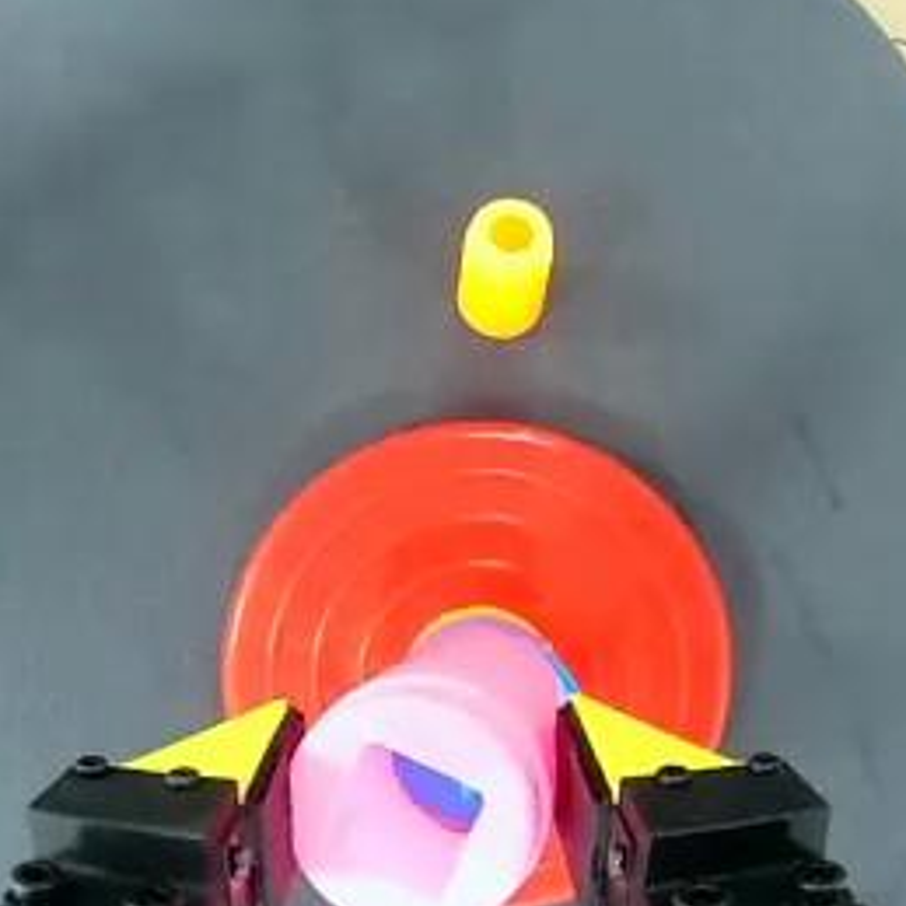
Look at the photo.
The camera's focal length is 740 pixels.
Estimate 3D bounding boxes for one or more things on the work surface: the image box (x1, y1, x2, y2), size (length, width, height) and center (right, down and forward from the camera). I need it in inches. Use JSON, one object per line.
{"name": "yellow cylinder", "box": [458, 199, 556, 339], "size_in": [1.1, 1.1, 2.0], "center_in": [0.7, -2.3, 9.7]}

